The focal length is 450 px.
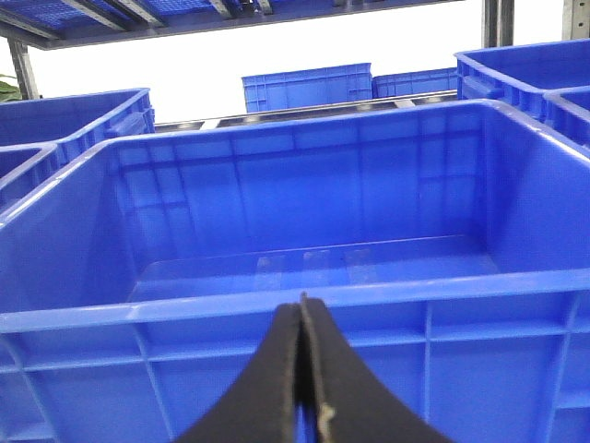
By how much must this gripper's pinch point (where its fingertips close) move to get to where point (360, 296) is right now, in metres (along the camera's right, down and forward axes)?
(0.027, 0.006, 0.086)

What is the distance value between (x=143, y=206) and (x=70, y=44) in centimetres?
187.3

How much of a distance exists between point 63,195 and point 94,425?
0.222 meters

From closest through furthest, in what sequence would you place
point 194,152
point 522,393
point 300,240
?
1. point 522,393
2. point 194,152
3. point 300,240

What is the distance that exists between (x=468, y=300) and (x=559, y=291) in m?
0.037

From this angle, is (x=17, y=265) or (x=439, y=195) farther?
(x=439, y=195)

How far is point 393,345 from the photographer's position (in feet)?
0.711

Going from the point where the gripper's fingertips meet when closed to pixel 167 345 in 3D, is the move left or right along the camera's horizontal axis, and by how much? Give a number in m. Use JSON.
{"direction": "left", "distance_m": 0.064}

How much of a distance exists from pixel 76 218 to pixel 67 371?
21.7 cm

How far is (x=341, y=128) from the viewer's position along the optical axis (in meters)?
0.479

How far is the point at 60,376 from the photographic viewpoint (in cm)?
22.9

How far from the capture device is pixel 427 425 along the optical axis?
2.56 inches

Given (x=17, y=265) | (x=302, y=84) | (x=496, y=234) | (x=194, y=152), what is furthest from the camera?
(x=302, y=84)

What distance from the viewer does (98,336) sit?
217 millimetres

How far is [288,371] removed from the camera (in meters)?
0.081

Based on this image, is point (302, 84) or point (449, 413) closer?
point (449, 413)

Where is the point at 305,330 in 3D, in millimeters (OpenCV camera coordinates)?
(2, 25, 96)

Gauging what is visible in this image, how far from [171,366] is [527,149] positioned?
32.8 centimetres

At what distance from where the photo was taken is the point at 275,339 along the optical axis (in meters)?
0.093

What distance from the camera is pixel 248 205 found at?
20.47 inches

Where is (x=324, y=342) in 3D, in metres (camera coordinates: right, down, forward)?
(0.005, 0.026, 0.091)

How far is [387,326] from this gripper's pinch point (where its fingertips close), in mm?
107

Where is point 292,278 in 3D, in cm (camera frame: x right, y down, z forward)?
(-0.6, 7.3, 49.5)

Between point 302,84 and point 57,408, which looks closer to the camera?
point 57,408

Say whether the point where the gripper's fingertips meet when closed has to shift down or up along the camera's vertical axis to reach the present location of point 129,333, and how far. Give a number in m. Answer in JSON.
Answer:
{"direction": "down", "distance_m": 0.026}

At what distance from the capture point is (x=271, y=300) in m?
0.206

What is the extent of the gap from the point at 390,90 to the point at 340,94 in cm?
31.7
